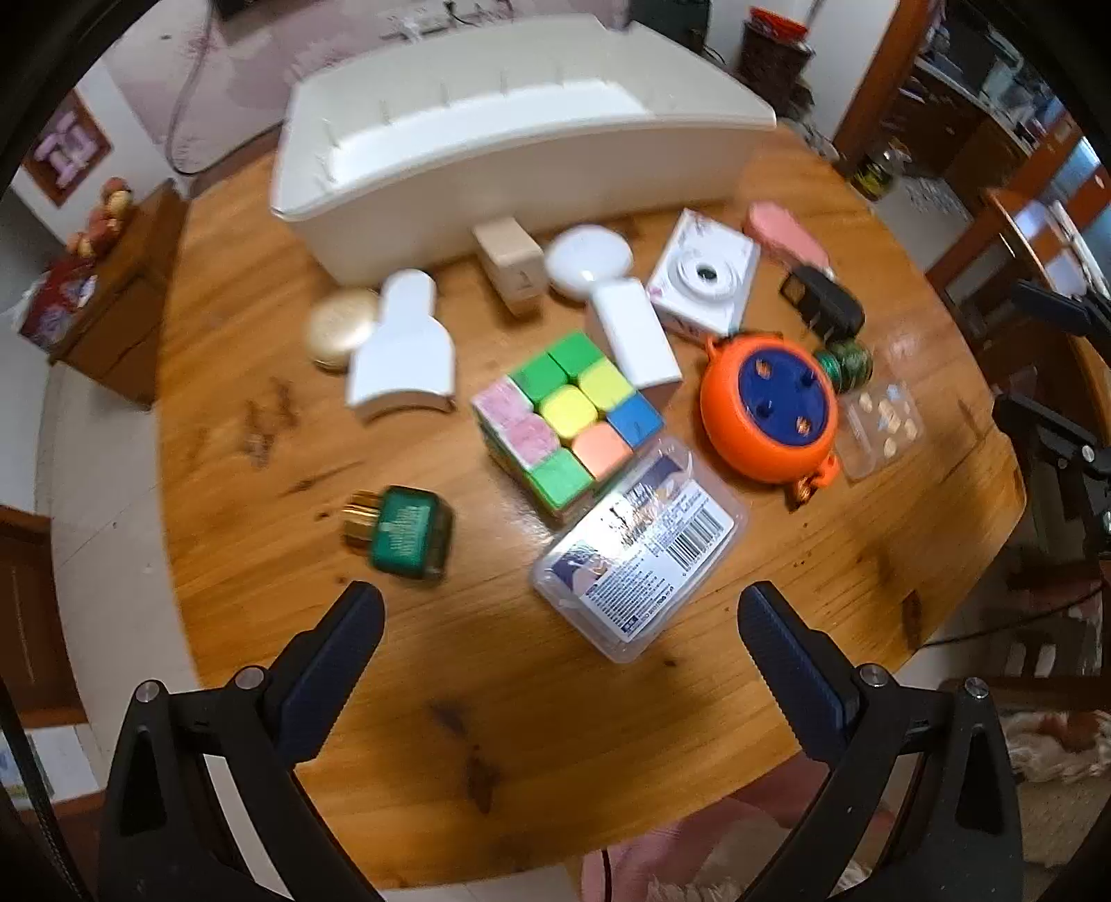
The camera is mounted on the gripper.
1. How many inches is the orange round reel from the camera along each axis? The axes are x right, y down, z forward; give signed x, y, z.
(3.8, -1.0, 6.9)
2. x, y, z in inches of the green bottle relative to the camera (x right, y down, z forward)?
(-2.4, 1.1, 6.3)
